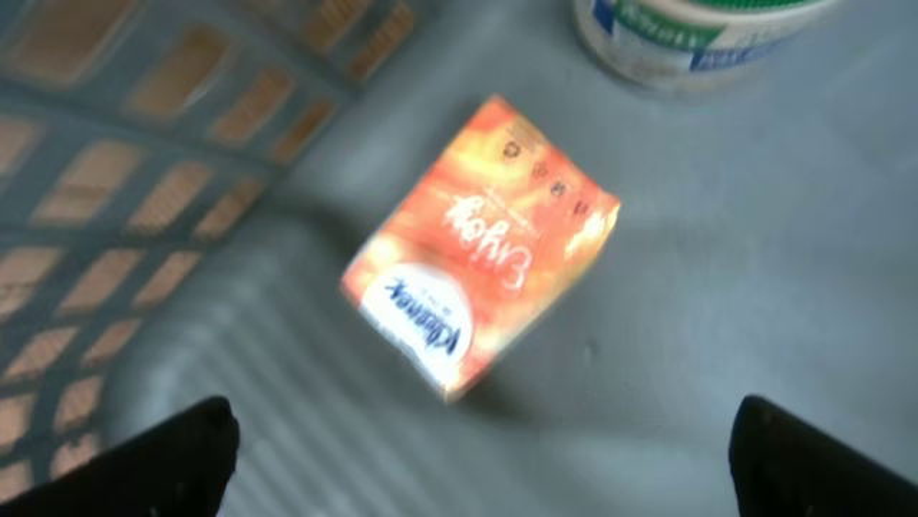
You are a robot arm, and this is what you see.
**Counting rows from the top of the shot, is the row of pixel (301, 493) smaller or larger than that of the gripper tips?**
larger

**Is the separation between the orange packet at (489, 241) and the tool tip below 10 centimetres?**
yes

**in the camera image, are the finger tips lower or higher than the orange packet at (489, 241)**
lower

